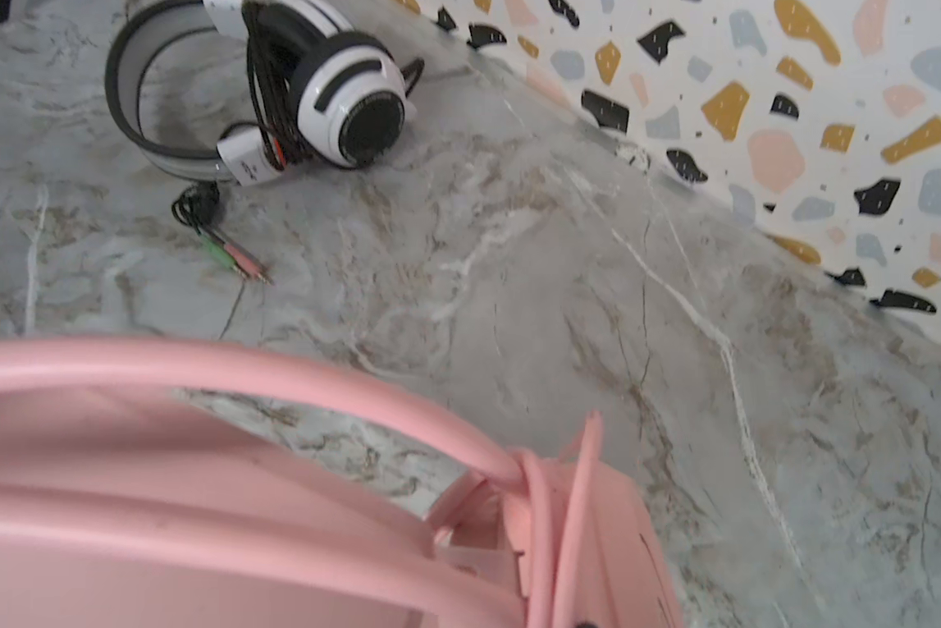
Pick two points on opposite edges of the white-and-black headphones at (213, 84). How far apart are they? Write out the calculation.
Physical size: about 23.6 cm
Edges: (106, 75), (408, 101)
Size in the image = sqrt((408 - 106)^2 + (101 - 75)^2) = 303 px
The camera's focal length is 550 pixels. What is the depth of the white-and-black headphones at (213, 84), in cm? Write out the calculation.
Distance = focal length * physical size / size in the image = 550 * 23.6 / 303 = 42.8 cm
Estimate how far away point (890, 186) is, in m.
0.475
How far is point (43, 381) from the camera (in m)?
0.067
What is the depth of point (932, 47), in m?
0.389
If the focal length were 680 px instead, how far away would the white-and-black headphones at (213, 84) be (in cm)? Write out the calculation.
Distance = focal length * physical size / size in the image = 680 * 23.6 / 303 = 53.0 cm
